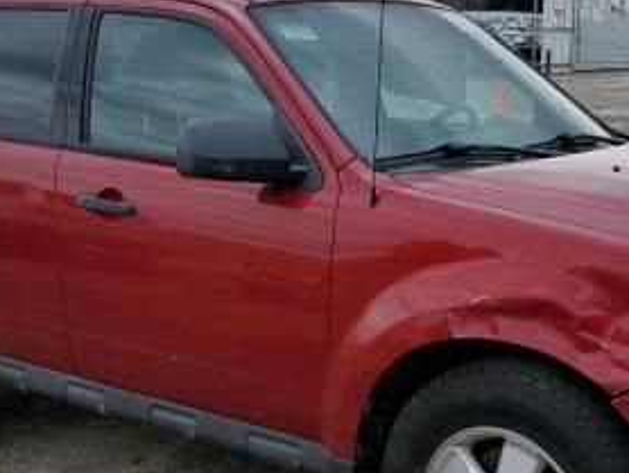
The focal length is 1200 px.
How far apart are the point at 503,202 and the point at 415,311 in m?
0.37

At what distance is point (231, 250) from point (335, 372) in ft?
1.68

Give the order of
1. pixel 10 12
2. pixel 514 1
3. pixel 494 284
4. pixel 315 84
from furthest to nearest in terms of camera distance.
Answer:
pixel 514 1
pixel 10 12
pixel 315 84
pixel 494 284

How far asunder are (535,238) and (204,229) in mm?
1114

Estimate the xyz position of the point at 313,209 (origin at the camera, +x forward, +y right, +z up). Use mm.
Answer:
(3482, -2, 78)

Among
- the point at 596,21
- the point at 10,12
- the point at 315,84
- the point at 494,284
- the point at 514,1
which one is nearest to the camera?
the point at 494,284

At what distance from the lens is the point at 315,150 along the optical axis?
3.53 meters

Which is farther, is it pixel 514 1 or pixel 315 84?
pixel 514 1

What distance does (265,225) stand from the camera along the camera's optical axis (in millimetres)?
3580

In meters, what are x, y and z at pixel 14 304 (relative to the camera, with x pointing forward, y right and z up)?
(4.40, -1.08, -0.25)

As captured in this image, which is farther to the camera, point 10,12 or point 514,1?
point 514,1

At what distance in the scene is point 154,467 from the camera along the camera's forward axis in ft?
15.7

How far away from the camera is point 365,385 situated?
3.37 meters

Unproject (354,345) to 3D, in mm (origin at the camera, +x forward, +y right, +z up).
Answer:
(3376, 112, -305)

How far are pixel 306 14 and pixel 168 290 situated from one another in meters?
1.02

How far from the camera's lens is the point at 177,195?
3.81m

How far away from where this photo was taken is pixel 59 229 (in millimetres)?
4147

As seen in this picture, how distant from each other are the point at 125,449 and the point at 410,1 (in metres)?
2.15

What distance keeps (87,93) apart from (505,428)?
1969 mm

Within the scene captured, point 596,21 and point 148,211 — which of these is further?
point 596,21

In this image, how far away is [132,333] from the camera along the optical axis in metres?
4.00

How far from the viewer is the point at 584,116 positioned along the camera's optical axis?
4447 millimetres

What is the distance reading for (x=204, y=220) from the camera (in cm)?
372
